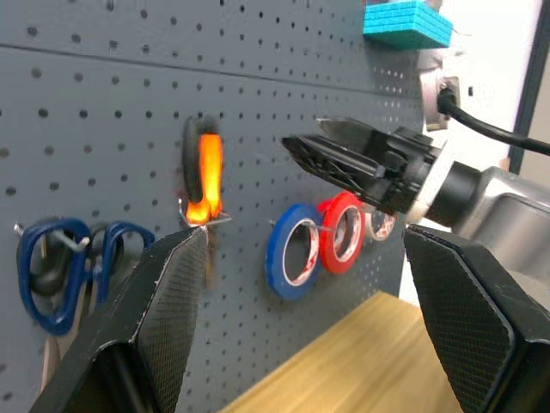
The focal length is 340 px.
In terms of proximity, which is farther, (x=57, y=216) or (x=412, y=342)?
(x=412, y=342)

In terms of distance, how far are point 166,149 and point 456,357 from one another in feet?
0.88

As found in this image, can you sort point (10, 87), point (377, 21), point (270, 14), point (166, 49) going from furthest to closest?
point (377, 21), point (270, 14), point (166, 49), point (10, 87)

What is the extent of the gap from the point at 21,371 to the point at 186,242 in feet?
0.82

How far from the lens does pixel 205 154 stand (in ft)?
0.94

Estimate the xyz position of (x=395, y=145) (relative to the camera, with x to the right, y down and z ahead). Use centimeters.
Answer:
(8.3, -4.2, 23.4)

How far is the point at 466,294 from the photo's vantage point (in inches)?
2.80

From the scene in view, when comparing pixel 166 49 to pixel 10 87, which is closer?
pixel 10 87

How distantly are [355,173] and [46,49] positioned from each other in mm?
217

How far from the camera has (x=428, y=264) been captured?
0.09 metres

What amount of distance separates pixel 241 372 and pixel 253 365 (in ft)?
0.06

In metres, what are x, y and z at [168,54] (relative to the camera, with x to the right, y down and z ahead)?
(-0.088, -0.124, 0.276)

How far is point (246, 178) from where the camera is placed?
0.36 m

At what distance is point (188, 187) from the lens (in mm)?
287

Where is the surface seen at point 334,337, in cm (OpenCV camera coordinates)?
(9.6, 21.5, 54.8)

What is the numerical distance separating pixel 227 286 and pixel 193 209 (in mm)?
121

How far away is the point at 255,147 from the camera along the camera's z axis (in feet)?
1.20

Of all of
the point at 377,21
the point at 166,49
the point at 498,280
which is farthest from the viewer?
the point at 377,21

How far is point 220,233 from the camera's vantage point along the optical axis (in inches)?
13.86

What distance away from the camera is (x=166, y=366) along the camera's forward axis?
0.228 ft

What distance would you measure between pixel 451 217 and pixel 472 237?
0.70 inches

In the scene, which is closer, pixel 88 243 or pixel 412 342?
pixel 88 243

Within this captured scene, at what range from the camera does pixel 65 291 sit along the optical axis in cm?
22.5
